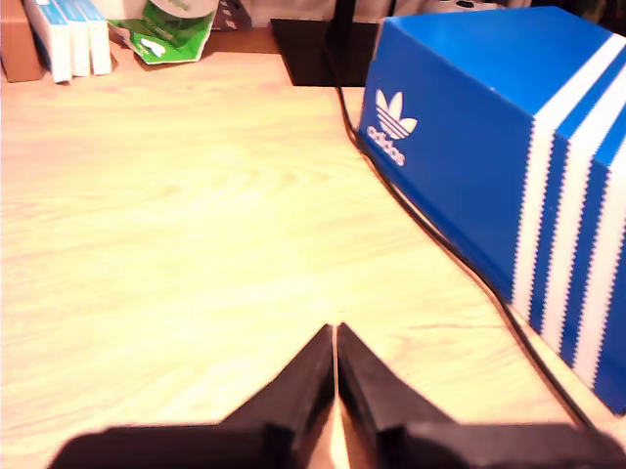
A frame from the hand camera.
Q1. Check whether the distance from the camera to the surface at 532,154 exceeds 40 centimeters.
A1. no

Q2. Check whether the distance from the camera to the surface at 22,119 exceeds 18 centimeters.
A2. yes

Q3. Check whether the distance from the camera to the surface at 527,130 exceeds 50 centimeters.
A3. no

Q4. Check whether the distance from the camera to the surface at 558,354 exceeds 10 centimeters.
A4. yes

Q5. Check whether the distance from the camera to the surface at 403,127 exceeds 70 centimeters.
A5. no

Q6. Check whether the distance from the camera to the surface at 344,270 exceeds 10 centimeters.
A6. yes

